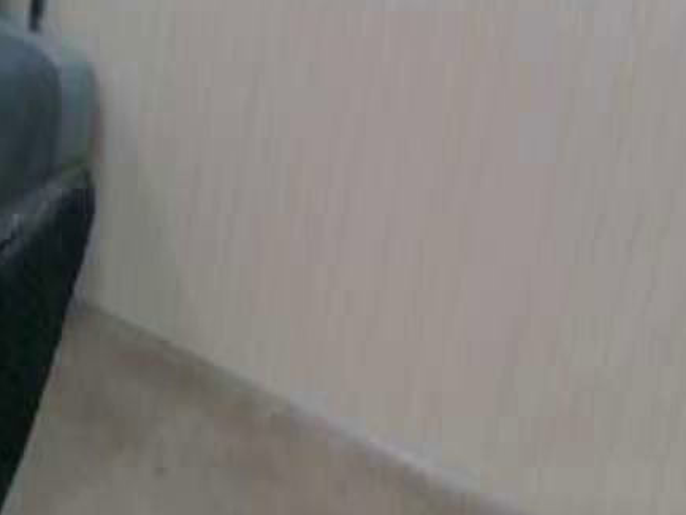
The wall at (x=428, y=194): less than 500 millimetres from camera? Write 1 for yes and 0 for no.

0

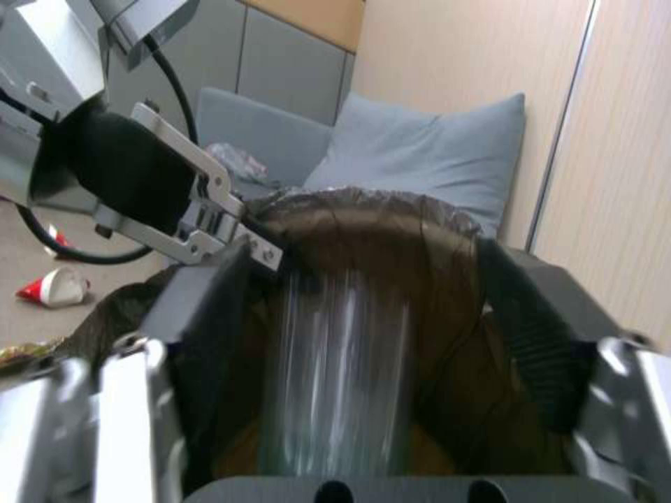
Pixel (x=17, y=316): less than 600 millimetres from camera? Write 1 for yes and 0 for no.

0

